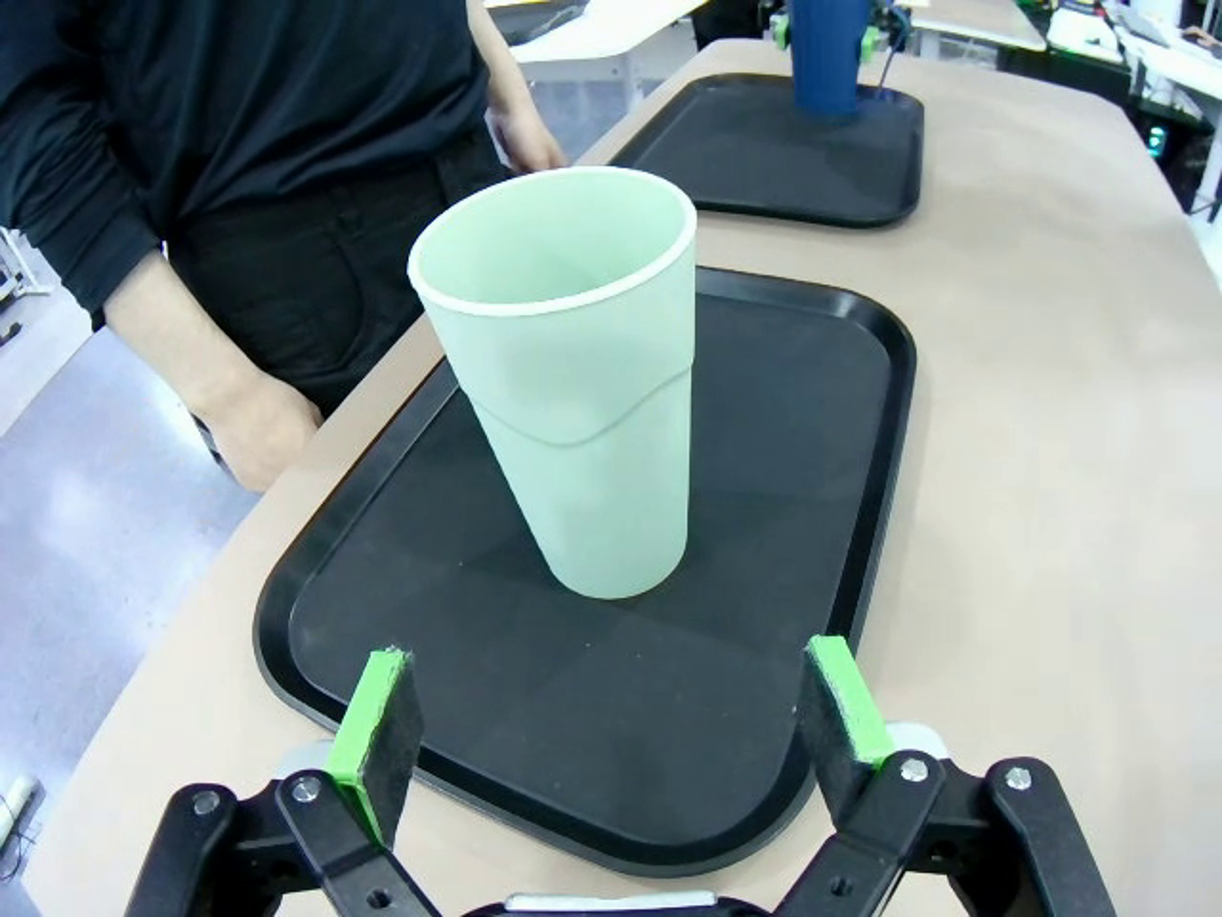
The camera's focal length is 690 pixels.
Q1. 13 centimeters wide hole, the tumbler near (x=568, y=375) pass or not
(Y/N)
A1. Y

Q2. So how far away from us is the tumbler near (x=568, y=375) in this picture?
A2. Somewhere near 188 millimeters.

